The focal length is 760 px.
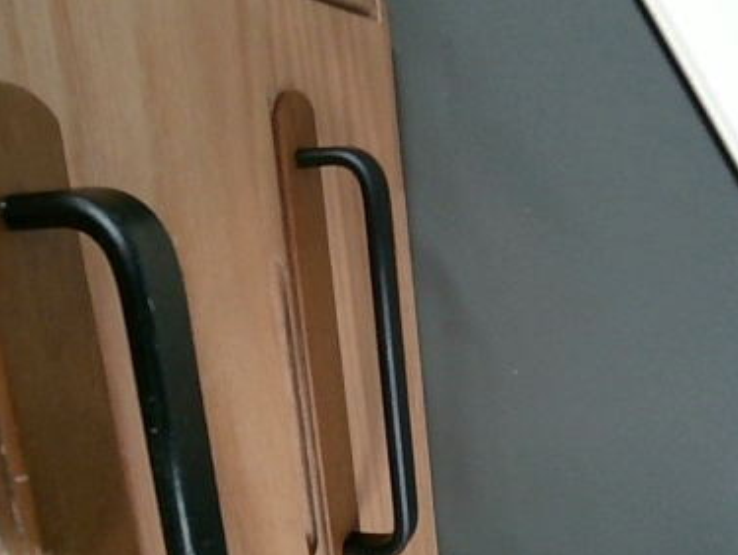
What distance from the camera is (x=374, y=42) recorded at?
378 millimetres

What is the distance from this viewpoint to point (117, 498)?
171 mm

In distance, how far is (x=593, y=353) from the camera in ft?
1.305

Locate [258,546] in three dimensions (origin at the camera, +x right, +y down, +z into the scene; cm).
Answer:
(-3.7, 9.1, 25.0)

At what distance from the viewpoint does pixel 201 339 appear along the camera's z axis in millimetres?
224

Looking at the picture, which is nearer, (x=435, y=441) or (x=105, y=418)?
(x=105, y=418)

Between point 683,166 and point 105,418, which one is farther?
point 683,166

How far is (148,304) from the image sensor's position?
14.2 cm

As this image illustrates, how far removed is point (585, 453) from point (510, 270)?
110 millimetres

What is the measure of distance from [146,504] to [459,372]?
0.269 metres

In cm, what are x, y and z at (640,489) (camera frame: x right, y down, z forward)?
(14.8, 11.5, 40.2)

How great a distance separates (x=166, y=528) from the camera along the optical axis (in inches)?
5.90

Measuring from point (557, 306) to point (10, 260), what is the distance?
0.995 feet

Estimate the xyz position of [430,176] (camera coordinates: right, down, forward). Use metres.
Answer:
(0.033, -0.054, 0.413)

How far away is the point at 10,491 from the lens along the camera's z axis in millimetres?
147

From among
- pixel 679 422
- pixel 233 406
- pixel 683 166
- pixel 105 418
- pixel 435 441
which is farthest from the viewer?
pixel 435 441

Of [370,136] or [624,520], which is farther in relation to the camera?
[624,520]

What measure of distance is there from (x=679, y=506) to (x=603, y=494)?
0.040 m

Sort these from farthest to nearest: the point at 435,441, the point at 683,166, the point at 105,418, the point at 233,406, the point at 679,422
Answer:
the point at 435,441
the point at 679,422
the point at 683,166
the point at 233,406
the point at 105,418

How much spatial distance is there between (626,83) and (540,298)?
11.5 centimetres

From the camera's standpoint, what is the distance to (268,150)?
0.891 feet

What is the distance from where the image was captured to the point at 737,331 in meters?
0.369

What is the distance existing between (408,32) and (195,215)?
8.70 inches
